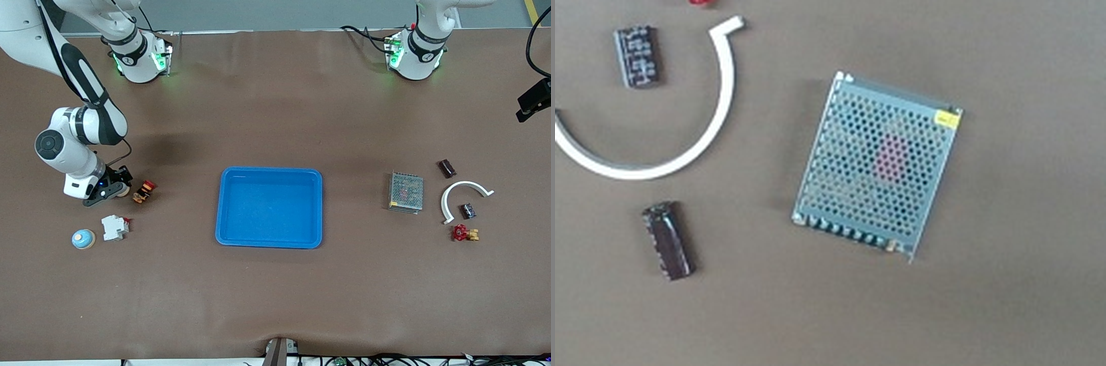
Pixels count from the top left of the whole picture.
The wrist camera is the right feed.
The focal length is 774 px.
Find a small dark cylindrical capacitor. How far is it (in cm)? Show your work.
Location: (667, 241)
Edge pixels: (656, 203), (679, 279)
Size in the image = sqrt((679 - 656)^2 + (279 - 203)^2) = 79 px
Physical size ≈ 6.7 cm
Distance from the camera = focal length * physical size / size in the image = 774 * 6.7 / 79 = 65.6 cm
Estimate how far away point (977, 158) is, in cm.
63.8
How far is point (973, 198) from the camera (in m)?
0.643
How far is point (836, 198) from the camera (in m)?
0.616
